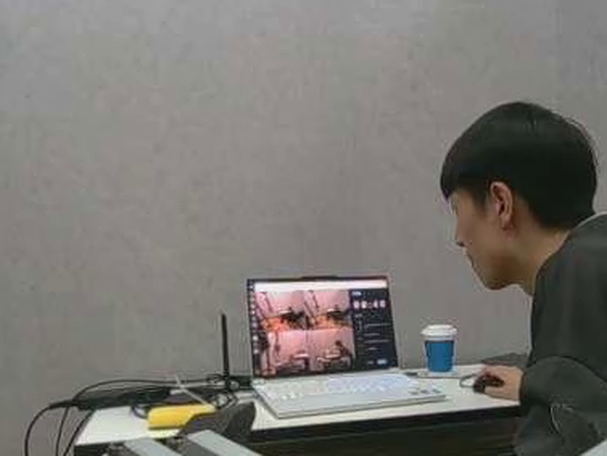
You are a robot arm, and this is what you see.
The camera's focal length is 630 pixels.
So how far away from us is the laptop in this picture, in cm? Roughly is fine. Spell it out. one hundred forty-five centimetres
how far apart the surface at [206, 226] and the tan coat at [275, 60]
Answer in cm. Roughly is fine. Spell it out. not in the image
